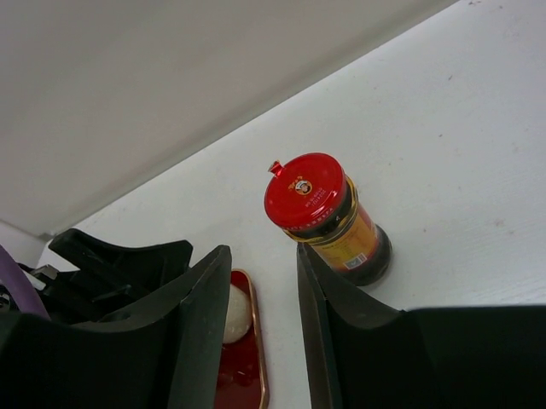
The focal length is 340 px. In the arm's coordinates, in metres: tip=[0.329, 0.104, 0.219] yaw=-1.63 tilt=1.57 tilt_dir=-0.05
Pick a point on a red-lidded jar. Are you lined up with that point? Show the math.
Red-lidded jar: at (311, 198)
Going straight down, the gripper lands at: (399, 357)
Gap right in the image ≈ -0.002 m
Gap up in the image ≈ 0.076 m
Image right, in the arm's axes = (cos(yaw), sin(yaw)) = (cos(-1.63), sin(-1.63)) = (-0.059, -0.998)
Image up, in the arm's axes = (-sin(yaw), cos(yaw)) = (0.998, -0.059)
Move = gap right × image right + gap up × image up = -0.002 × (-0.059, -0.998) + 0.076 × (0.998, -0.059) = (0.076, -0.002) m
New position = tip + move = (0.329, 0.104) + (0.076, -0.002) = (0.405, 0.102) m
Length of the move = √(0.076² + (-0.002)²) = 0.076 m
Lined up (within 0.02 m)? 0.076 ≥ 0.02, so no
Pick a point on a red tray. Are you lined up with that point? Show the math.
Red tray: at (241, 385)
Going straight down, the gripper lands at: (399, 357)
Gap right in the image ≈ -0.159 m
Gap up in the image ≈ -0.003 m
Image right, in the arm's axes = (cos(yaw), sin(yaw)) = (cos(-1.63), sin(-1.63)) = (-0.059, -0.998)
Image up, in the arm's axes = (-sin(yaw), cos(yaw)) = (0.998, -0.059)
Move = gap right × image right + gap up × image up = -0.159 × (-0.059, -0.998) + (-0.003) × (0.998, -0.059) = (0.006, 0.159) m
New position = tip + move = (0.329, 0.104) + (0.006, 0.159) = (0.335, 0.263) m
Length of the move = √(0.006² + 0.159²) = 0.159 m
Lined up (within 0.02 m)? 0.159 ≥ 0.02, so no
